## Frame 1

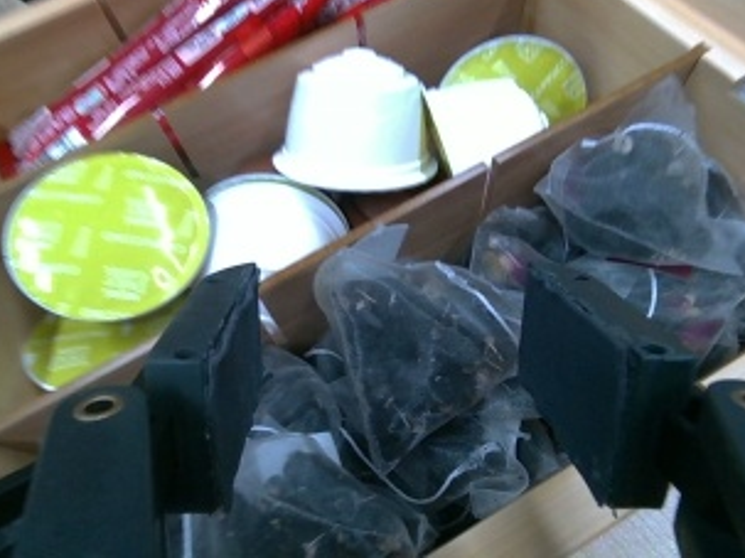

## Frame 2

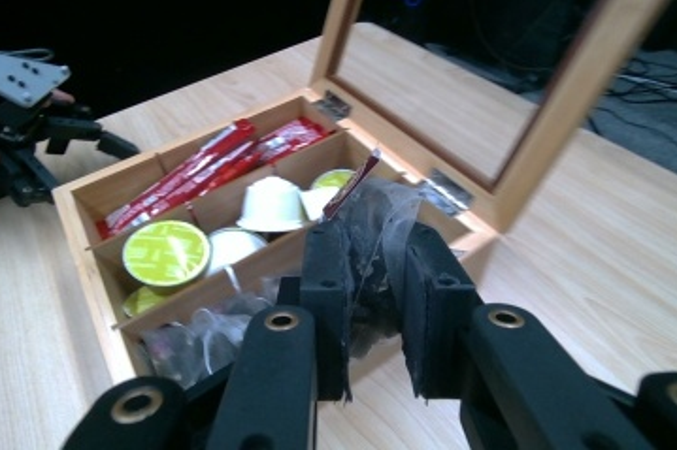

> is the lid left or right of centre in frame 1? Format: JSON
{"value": "left"}
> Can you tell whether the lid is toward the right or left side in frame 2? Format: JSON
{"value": "right"}
